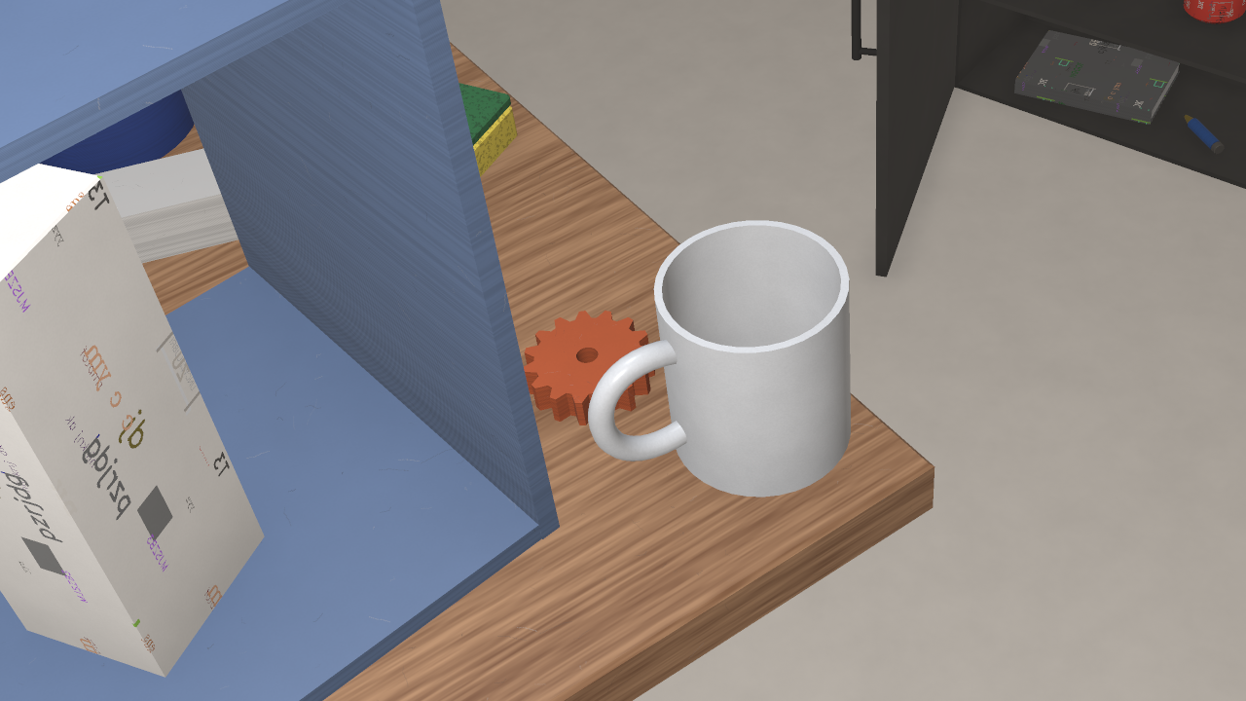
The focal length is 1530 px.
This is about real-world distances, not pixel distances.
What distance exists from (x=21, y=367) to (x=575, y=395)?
9.36 inches

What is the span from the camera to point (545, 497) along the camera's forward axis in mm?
590

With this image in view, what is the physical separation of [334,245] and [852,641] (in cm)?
105.7

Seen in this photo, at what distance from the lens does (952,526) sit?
1635 millimetres

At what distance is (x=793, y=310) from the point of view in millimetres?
623

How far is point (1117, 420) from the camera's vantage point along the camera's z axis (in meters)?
1.713

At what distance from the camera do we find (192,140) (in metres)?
0.822

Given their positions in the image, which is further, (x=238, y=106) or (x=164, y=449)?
(x=238, y=106)

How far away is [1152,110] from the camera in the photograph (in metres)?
2.044

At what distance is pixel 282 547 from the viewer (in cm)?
60.3

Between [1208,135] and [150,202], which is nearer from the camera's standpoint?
[150,202]

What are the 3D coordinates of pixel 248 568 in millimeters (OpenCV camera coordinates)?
(-146, 85, 598)

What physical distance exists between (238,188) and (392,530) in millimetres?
175

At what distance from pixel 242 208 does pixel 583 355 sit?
168mm

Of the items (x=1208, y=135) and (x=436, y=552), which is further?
(x=1208, y=135)

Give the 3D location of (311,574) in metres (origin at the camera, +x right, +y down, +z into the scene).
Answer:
(-0.120, 0.087, 0.592)

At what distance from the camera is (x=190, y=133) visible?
82.6 cm
